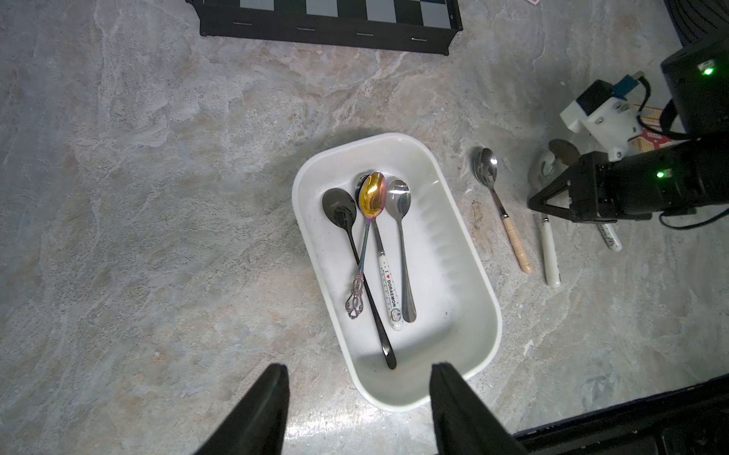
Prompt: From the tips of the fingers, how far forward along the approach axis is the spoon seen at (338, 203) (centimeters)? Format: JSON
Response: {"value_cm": 22.8}

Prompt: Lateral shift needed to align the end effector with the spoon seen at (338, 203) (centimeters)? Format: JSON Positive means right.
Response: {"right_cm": -2.7}

